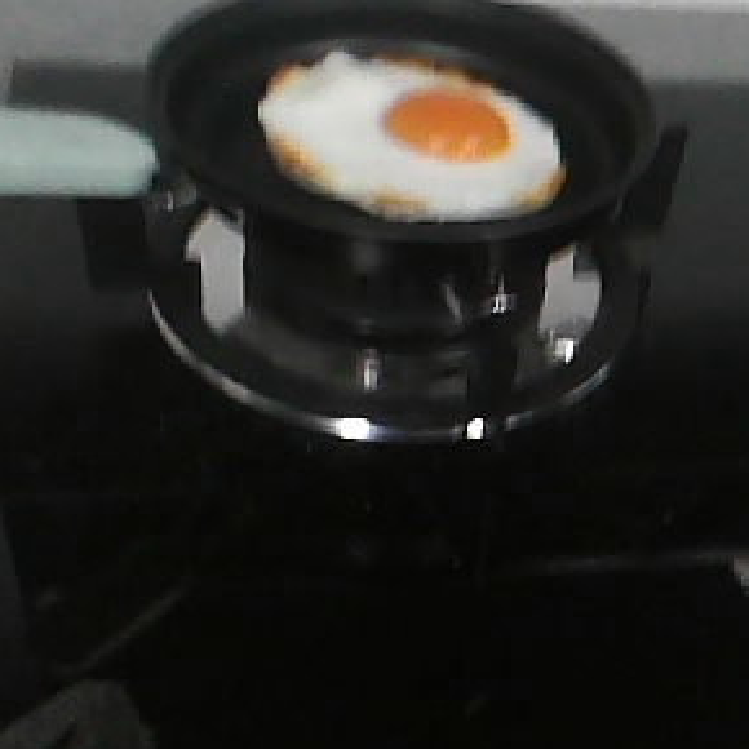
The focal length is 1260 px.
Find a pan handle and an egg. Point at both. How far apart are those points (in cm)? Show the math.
Pan handle: pixel (71, 140), depth ≈ 32.7 cm
Egg: pixel (409, 140), depth ≈ 40.8 cm
Difference in the image plane ≈ 8.2 cm
Depth difference = 40.8 - 32.7 = 8.1 cm
Straight-line distance = sqrt(difference in the image plane^2 + depth difference^2) = sqrt(8.2^2 + 8.1^2) = 11.5 cm
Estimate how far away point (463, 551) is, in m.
0.383
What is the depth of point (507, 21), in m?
0.456
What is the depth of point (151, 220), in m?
0.415
